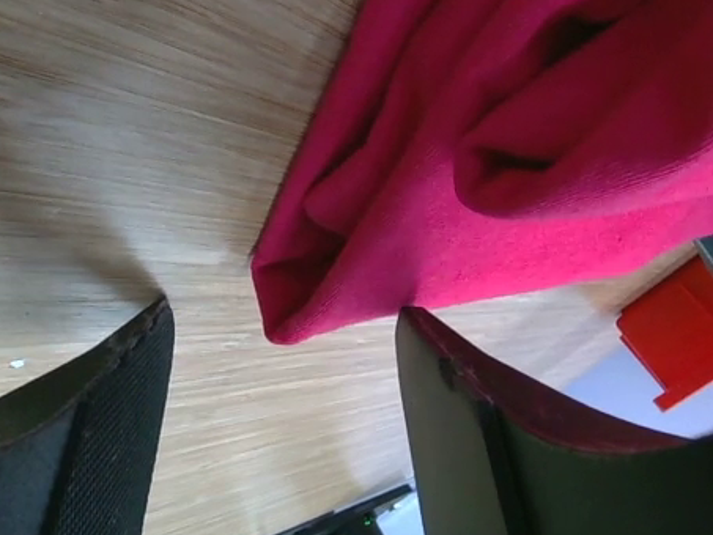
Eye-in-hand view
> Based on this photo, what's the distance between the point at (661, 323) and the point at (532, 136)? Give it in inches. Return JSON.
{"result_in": 18.2}
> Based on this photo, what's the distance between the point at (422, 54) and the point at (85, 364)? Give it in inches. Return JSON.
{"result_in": 2.9}
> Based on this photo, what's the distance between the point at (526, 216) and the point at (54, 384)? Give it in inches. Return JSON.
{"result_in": 2.9}
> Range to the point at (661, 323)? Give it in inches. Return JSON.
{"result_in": 19.7}
